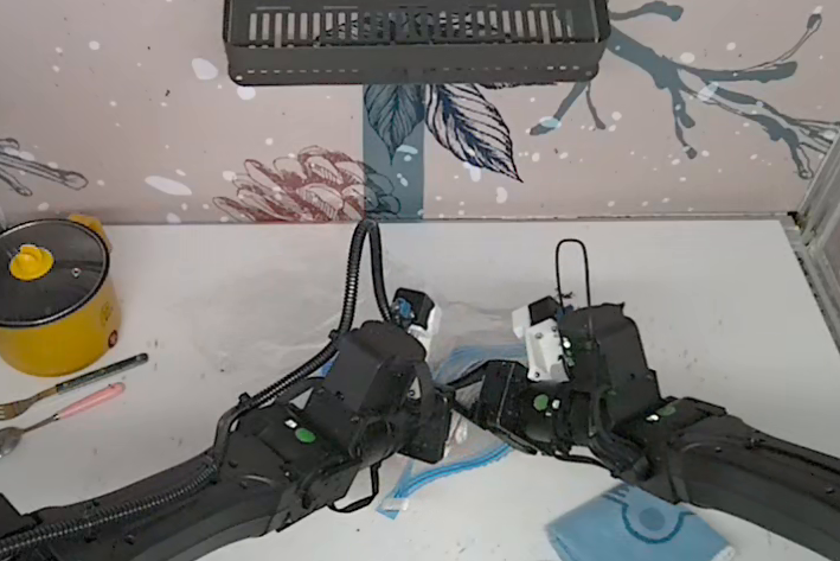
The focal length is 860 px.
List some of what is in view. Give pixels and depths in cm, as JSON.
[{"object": "pink handled spoon", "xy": [5, 439], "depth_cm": 101.5}, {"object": "yellow electric pot", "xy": [43, 293], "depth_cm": 100.0}, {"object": "glass lid yellow knob", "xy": [39, 271], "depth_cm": 100.4}, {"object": "black hanging wire basket", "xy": [283, 27], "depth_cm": 94.8}]
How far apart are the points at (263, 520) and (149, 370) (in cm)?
53.5
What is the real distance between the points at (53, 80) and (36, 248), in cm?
23.1
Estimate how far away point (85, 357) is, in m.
1.070
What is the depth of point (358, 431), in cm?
64.8
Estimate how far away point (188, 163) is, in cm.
120.2
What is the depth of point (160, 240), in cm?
123.1
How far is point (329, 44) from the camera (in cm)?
106.5
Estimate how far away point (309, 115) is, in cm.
114.3
